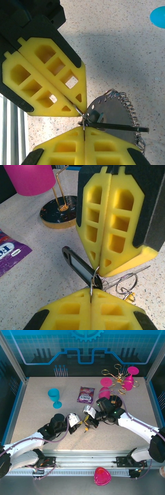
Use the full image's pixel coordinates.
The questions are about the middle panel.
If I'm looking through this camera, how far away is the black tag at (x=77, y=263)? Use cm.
From the lens, the black tag at (x=77, y=263) is about 11 centimetres away.
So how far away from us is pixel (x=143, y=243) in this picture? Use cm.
Along the camera's viewing axis, pixel (x=143, y=243) is 6 centimetres out.
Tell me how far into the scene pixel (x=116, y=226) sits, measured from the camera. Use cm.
The z-distance from the camera to pixel (x=116, y=226) is 8 centimetres.
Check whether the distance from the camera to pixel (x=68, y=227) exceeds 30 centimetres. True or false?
true
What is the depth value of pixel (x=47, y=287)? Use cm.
Pixel (x=47, y=287) lies at roughly 28 centimetres from the camera.
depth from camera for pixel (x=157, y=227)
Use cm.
The distance from the camera to pixel (x=157, y=227) comes out to 7 centimetres.
